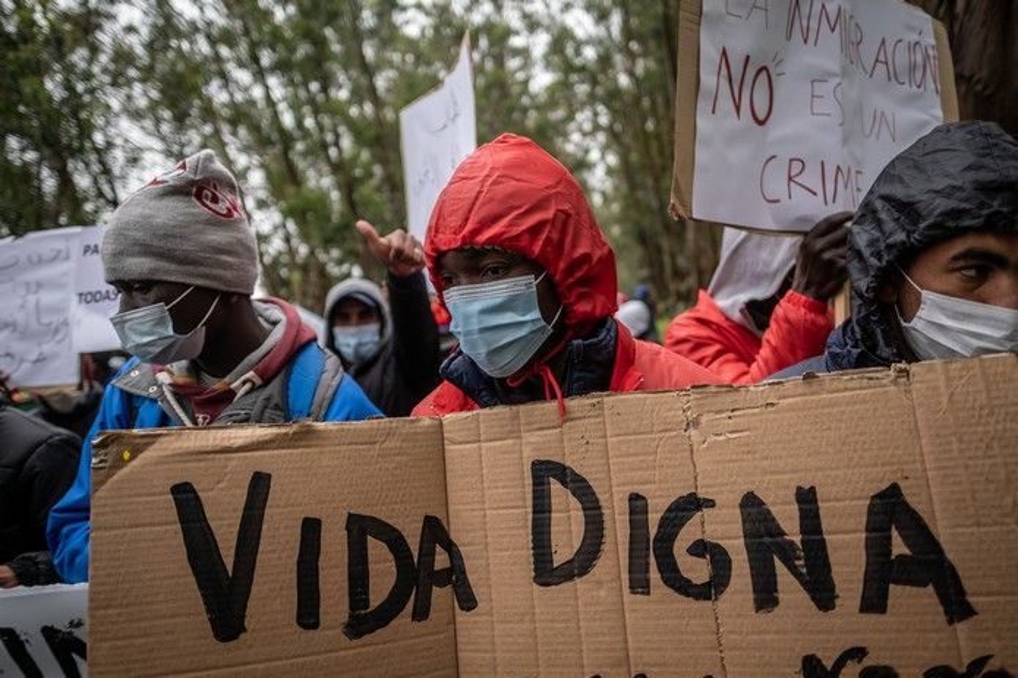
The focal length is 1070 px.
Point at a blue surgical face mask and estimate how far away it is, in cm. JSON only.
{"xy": [498, 322], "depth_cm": 118.9}
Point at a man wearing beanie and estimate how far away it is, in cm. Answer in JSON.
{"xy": [197, 333], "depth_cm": 136.3}
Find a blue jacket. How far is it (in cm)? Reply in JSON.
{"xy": [154, 416], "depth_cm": 132.6}
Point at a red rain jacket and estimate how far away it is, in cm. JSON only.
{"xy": [557, 243], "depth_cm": 123.4}
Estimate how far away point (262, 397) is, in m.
1.304
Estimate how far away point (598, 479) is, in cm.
95.5
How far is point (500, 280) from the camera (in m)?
1.210
